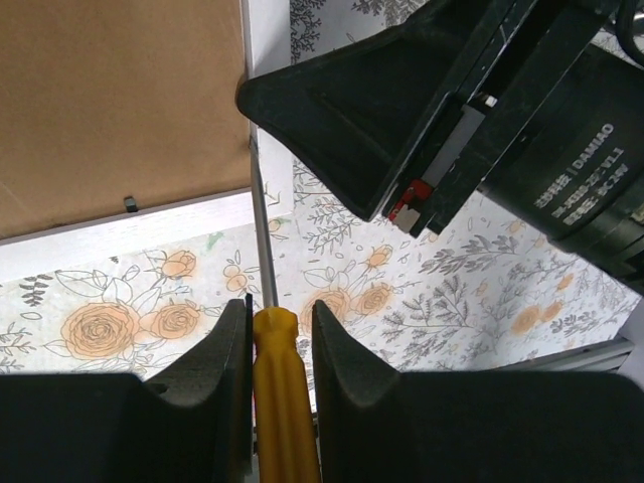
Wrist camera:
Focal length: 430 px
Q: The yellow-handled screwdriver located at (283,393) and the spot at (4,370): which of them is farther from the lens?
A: spot at (4,370)
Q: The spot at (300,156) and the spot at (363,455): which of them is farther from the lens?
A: spot at (300,156)
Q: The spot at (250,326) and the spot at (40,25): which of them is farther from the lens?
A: spot at (40,25)
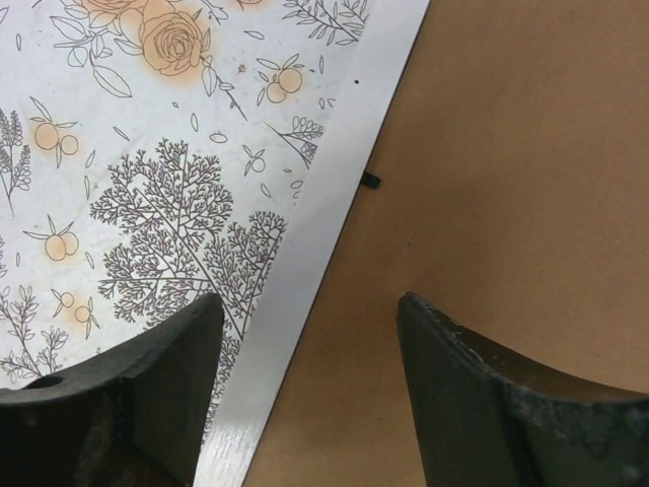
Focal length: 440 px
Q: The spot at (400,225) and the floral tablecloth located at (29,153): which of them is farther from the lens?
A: floral tablecloth located at (29,153)
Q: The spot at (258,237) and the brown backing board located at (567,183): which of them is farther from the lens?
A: spot at (258,237)
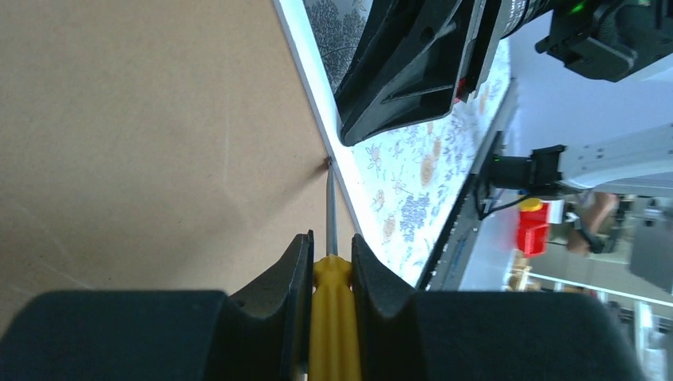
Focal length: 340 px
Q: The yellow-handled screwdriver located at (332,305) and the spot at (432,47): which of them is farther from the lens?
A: spot at (432,47)
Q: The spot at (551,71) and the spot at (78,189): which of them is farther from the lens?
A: spot at (551,71)
